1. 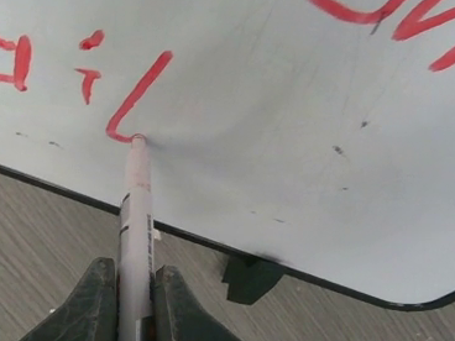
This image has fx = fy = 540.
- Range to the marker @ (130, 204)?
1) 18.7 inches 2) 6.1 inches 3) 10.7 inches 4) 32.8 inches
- 2)
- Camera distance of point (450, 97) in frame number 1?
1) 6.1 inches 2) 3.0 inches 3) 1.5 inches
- 1)
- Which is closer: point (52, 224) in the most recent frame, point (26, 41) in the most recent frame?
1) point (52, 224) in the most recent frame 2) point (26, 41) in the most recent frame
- 2)
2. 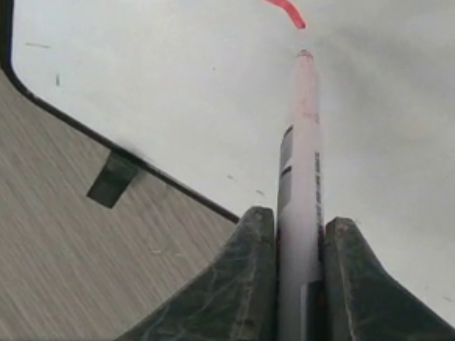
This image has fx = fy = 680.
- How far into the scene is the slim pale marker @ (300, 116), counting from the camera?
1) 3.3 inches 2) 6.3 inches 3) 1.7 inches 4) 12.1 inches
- 2)
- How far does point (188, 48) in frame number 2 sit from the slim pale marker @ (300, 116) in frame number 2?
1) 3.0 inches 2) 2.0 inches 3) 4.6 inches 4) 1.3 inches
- 1)
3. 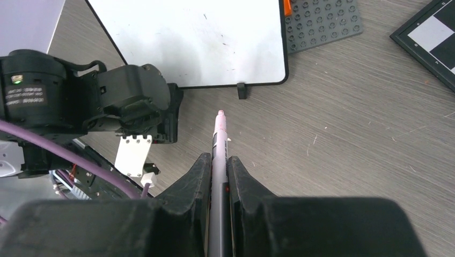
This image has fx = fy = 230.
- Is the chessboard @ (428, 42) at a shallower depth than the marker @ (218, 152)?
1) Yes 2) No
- 2)
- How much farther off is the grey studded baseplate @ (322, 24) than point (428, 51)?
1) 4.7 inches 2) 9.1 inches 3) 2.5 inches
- 3)
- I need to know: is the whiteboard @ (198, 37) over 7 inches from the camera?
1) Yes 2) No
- 1)
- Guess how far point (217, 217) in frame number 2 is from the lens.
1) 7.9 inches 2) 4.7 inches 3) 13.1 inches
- 3)
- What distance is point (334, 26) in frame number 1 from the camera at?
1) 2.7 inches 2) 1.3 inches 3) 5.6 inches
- 3)
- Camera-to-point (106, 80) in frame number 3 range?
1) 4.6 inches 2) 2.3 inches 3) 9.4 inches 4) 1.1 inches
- 3)
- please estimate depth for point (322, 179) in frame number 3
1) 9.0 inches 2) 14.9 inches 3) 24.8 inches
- 2)
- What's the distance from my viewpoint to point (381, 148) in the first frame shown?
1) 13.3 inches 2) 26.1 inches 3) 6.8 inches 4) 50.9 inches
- 3)
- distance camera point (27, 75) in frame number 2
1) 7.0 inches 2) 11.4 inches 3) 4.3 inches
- 2)
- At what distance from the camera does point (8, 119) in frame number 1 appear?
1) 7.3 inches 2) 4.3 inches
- 1)
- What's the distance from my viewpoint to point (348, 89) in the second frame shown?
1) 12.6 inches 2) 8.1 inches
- 2)
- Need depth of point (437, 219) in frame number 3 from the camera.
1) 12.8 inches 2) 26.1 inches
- 1)
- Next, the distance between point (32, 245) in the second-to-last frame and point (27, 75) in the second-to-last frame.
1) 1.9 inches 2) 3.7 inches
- 2)
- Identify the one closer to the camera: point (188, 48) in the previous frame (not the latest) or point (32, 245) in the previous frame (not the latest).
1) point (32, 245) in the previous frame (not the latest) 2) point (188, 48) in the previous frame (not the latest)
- 2)
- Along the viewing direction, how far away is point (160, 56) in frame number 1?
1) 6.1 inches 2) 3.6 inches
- 1)
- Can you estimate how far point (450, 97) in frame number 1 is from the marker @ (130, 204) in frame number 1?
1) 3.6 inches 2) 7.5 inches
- 1)
